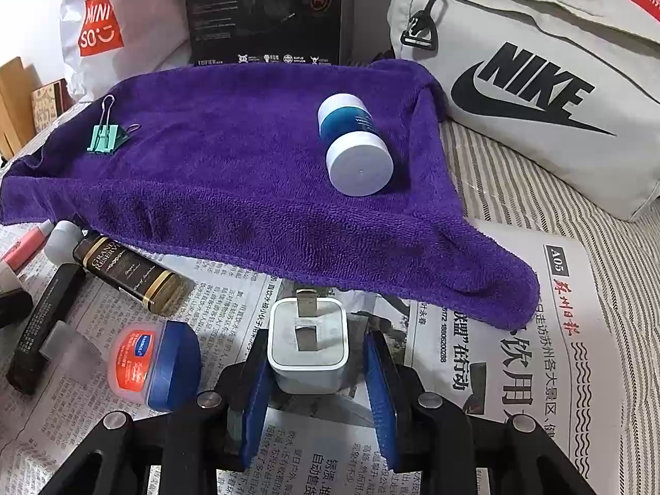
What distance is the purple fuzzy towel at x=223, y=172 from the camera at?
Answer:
The camera is 19.8 centimeters from the purple fuzzy towel at x=223, y=172.
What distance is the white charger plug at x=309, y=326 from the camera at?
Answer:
The camera is 10.3 centimeters from the white charger plug at x=309, y=326.
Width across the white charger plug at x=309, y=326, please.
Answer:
Somewhere near 2.7 centimeters.
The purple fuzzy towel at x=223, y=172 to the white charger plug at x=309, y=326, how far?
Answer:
Approximately 13.8 centimeters.
